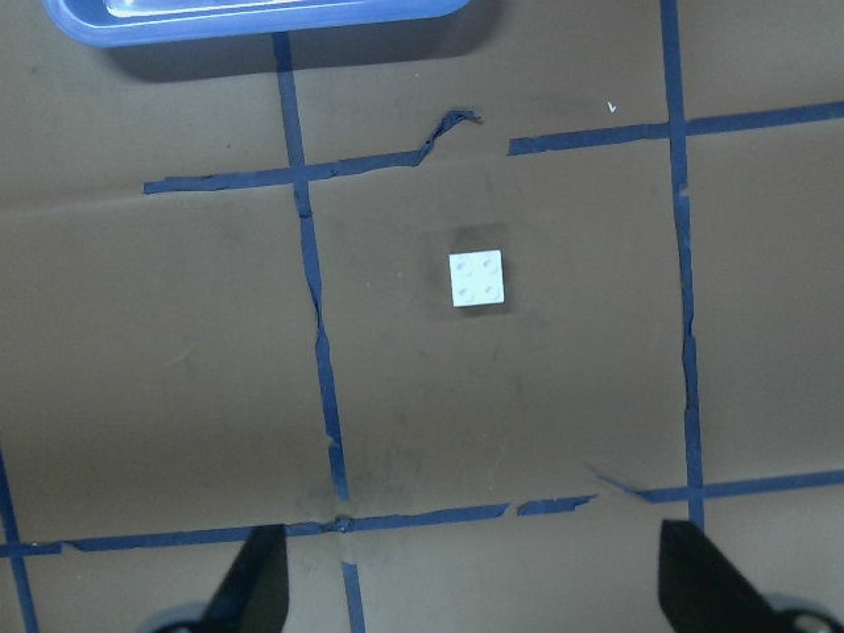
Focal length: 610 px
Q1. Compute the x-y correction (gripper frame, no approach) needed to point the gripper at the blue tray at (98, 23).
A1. Left: 0.204 m, up: 0.207 m

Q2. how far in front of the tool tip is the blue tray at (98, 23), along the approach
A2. 0.221 m

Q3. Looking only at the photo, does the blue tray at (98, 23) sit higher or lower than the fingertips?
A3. Higher

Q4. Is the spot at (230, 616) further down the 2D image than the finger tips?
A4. Yes

